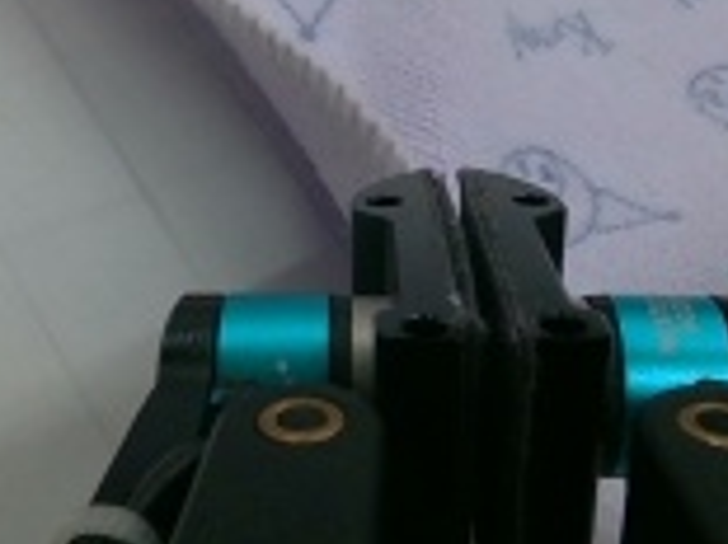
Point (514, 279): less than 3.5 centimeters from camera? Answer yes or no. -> No
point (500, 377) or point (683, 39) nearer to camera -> Point (500, 377)
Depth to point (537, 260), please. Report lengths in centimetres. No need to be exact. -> 9 centimeters
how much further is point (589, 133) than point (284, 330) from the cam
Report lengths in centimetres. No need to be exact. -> 8 centimeters
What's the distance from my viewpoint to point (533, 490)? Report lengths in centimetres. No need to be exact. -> 8 centimeters
